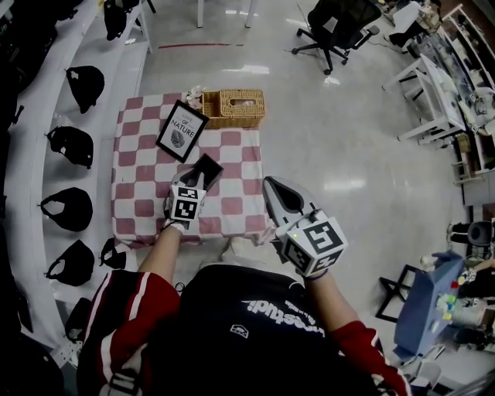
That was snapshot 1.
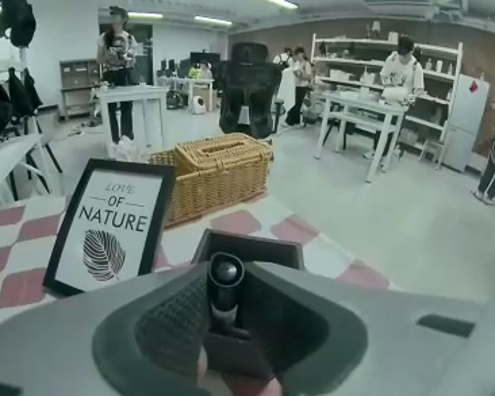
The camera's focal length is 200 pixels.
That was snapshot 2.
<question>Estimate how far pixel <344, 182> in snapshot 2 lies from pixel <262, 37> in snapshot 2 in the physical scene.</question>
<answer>501 centimetres</answer>
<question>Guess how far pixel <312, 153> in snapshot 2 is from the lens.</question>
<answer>257 centimetres</answer>
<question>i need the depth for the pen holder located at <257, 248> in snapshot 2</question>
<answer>19 centimetres</answer>
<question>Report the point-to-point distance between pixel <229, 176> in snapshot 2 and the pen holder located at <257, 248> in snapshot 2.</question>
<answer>21 centimetres</answer>
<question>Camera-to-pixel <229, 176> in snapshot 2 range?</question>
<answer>38 centimetres</answer>
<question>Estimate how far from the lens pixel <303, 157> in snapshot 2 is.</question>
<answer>242 centimetres</answer>
